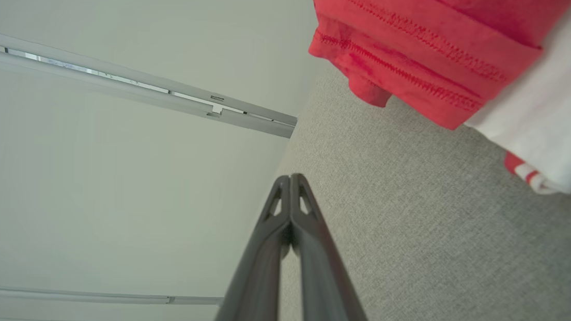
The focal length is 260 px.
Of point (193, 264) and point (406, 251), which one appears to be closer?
point (406, 251)

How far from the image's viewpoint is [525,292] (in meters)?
0.117

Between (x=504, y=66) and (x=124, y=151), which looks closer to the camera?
(x=504, y=66)

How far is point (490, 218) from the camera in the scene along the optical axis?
0.448 ft

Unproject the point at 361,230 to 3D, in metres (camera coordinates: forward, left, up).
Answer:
(0.222, -0.066, -0.062)

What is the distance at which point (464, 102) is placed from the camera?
0.405 ft

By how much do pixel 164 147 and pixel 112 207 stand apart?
1.046 ft

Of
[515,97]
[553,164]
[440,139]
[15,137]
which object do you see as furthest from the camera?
[15,137]

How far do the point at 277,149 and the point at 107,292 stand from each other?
1054 millimetres

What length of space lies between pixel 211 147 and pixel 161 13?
0.370 meters

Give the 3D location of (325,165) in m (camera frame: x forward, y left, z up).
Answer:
(0.303, -0.047, -0.007)

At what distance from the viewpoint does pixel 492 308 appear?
0.418 feet

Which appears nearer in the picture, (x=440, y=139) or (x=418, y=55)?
(x=418, y=55)

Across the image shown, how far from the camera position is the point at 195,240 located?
1018mm

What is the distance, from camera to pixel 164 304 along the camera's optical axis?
3.995 feet

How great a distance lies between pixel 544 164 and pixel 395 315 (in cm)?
13.6

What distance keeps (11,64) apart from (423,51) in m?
0.841

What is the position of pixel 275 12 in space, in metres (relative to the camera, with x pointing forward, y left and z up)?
(0.607, 0.025, 0.355)

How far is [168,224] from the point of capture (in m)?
0.943

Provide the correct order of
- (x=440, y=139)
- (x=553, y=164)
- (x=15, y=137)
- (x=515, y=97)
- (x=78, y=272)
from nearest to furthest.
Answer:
(x=553, y=164), (x=515, y=97), (x=440, y=139), (x=15, y=137), (x=78, y=272)

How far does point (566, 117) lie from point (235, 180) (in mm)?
836

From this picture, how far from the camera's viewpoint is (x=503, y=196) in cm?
13.3

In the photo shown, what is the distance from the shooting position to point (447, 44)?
115mm
